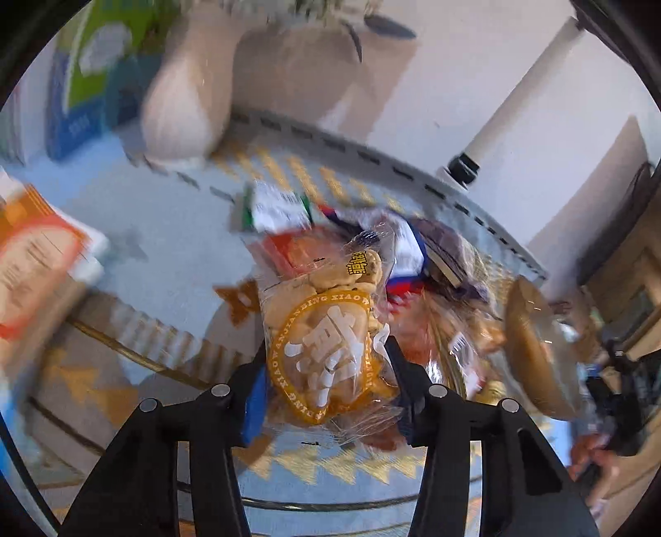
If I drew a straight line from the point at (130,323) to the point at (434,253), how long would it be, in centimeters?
21.3
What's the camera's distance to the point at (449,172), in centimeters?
22.4
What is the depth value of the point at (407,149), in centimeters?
27.8
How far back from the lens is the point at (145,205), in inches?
6.2
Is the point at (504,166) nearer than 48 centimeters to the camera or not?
yep
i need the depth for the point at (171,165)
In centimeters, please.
18.7
